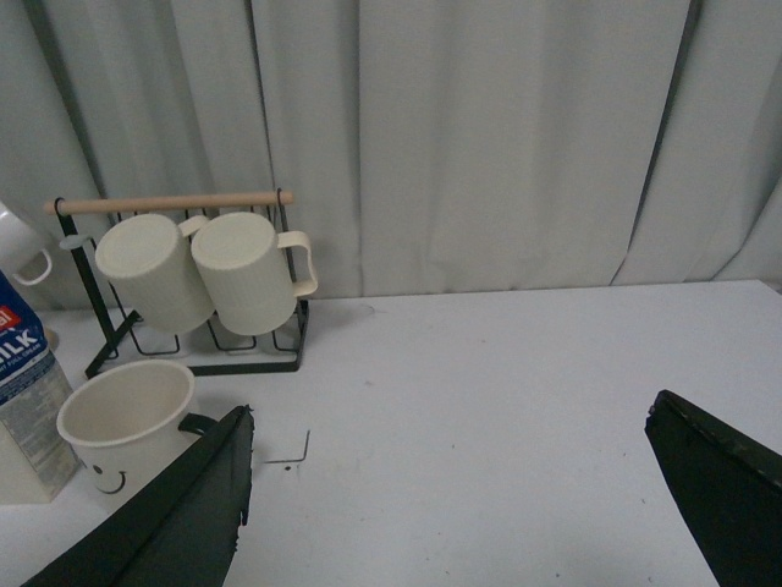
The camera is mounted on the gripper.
The left/right displacement of the white mug near <142, 256> relative to the tool tip is 225 mm to the left.
The distance from the fingertips to the cup near <240, 262> is 349 mm.
Along where the gripper points, the separation between its tips and the white mug near <142, 256> is 306 mm.
